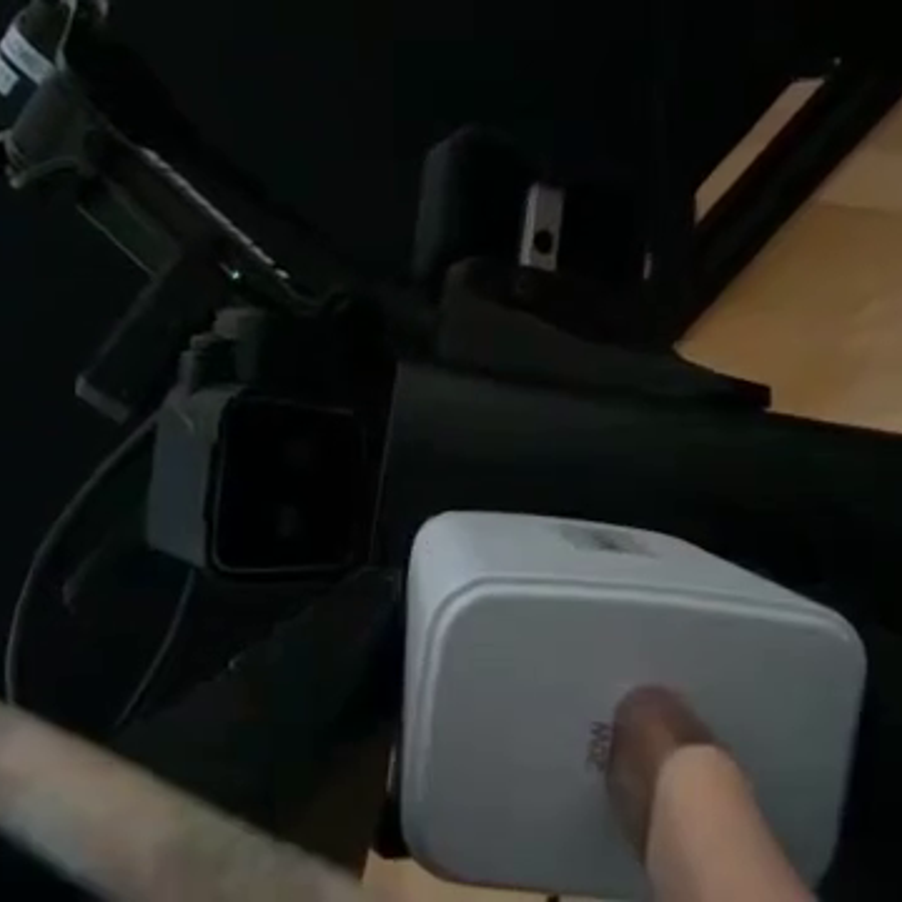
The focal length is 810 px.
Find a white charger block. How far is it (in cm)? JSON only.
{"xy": [570, 612], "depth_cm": 7.2}
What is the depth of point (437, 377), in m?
0.126
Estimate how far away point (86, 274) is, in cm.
104.9
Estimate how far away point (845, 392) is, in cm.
37.1
